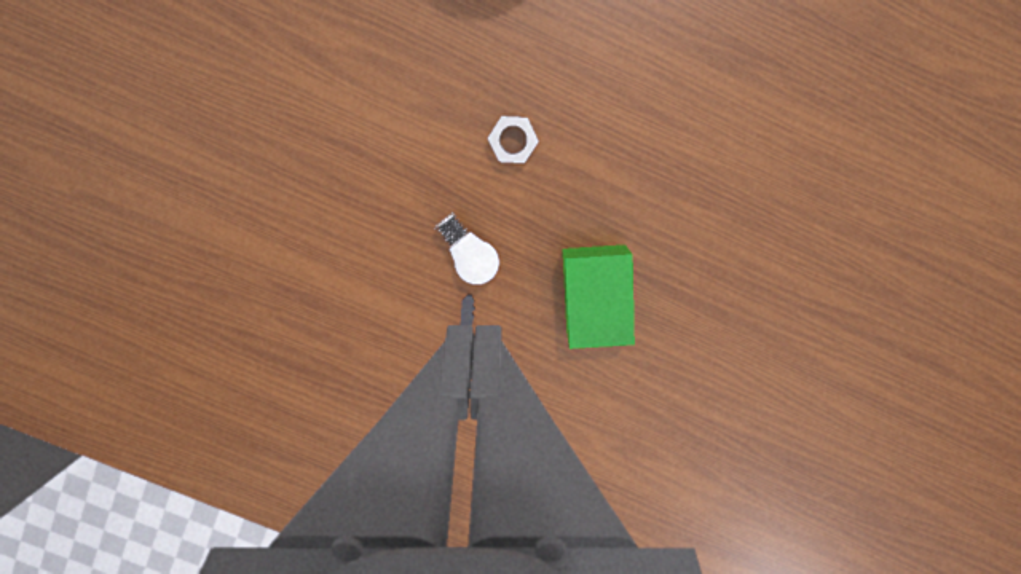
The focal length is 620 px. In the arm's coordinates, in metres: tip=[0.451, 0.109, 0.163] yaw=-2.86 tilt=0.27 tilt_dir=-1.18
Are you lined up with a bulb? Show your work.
Bulb: at (468, 251)
Spot straight below the gripper: (494, 255)
Offset right in the image ≈ -0.012 m
Offset up in the image ≈ 0.002 m
Image right, in the arm's axes = (cos(yaw), sin(yaw)) = (cos(-2.86), sin(-2.86)) = (-0.961, -0.278)
Image up, in the arm's axes = (-sin(yaw), cos(yaw)) = (0.278, -0.961)
Move = offset right × image right + offset up × image up = -0.012 × (-0.961, -0.278) + 0.002 × (0.278, -0.961) = (0.012, 0.001) m
Goal = tip + move = (0.451, 0.109) + (0.012, 0.001) = (0.463, 0.110) m
Length of the move = √(0.012² + 0.001²) = 0.012 m
Lined up (within 0.02 m)? 0.012 < 0.02, so yes
